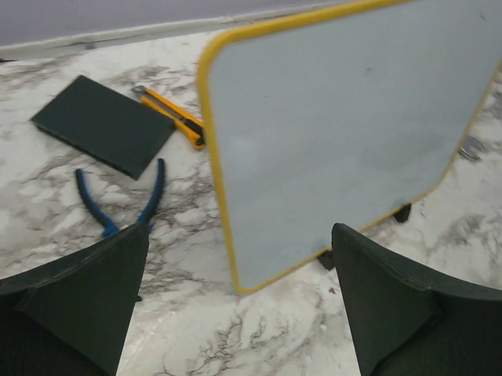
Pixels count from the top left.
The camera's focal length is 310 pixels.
Measured along the approach axis, the fingertips are short of the yellow knife at 174,117 by 28.9 cm.
The lateral shift required before the jaws line up with the yellow knife at 174,117 is 10.8 cm left.
